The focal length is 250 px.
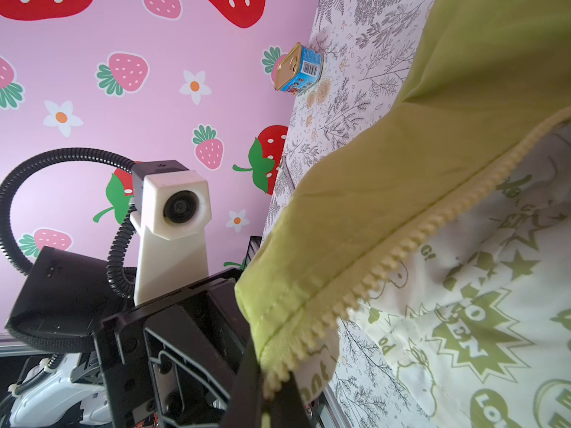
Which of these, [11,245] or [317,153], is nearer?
[11,245]

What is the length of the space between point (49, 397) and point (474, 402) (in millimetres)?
408

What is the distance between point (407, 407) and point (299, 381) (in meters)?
0.23

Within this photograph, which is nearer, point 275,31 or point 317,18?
point 317,18

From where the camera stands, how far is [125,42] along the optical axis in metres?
0.44

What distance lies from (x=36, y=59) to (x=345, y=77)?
1.768 ft

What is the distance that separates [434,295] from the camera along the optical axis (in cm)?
17.2

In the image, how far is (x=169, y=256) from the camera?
13.6 centimetres

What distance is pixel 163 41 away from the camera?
1.528ft

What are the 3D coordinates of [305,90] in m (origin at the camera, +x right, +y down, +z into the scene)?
(0.038, -0.230, 0.493)

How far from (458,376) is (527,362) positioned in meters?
0.04

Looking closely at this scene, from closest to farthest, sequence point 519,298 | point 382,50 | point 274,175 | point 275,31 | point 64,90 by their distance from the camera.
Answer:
1. point 519,298
2. point 382,50
3. point 64,90
4. point 275,31
5. point 274,175

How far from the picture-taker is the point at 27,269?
0.13 metres

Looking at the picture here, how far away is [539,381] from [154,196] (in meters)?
0.22

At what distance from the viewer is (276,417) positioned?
60mm

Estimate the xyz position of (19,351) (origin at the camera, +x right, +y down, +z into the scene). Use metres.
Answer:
(-0.613, 0.296, 0.534)

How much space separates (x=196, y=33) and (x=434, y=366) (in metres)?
0.60

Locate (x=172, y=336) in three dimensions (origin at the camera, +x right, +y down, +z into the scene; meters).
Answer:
(-0.051, 0.052, 0.110)

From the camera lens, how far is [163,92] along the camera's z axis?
495mm

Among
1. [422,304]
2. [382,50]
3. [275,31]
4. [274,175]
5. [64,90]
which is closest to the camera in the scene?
[422,304]

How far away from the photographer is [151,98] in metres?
0.49

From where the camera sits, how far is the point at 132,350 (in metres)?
0.12

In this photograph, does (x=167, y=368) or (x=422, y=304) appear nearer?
(x=167, y=368)
